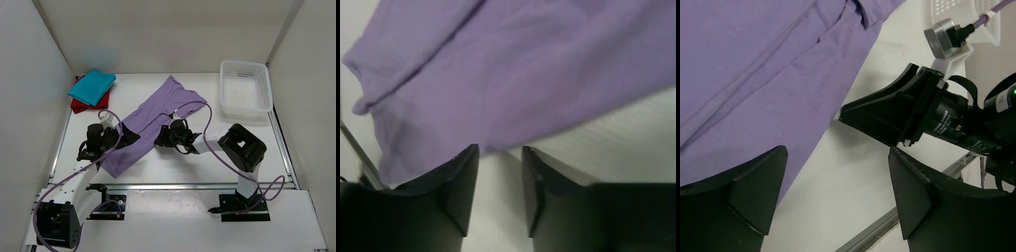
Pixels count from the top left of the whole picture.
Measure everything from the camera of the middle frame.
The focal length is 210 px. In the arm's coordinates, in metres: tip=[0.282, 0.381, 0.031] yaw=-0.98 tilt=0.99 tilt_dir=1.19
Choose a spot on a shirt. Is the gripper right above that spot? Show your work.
Shirt: at (523, 69)
Where the gripper would land: (511, 148)
Gap right in the image ≈ 0.012 m
Gap up in the image ≈ 0.059 m
Image right, in the arm's axes = (cos(yaw), sin(yaw)) = (cos(-0.98), sin(-0.98)) = (0.557, -0.830)
Image up, in the arm's axes = (-sin(yaw), cos(yaw)) = (0.830, 0.557)
Move = gap right * image right + gap up * image up = 0.012 * (0.557, -0.830) + 0.059 * (0.830, 0.557) = (0.056, 0.023) m
New position = tip + move = (0.282, 0.381) + (0.056, 0.023) = (0.338, 0.404) m
Distance to move = sqrt(0.056^2 + 0.023^2) = 0.061 m
Lined up (within 0.02 m)? 0.061 >= 0.02, so no
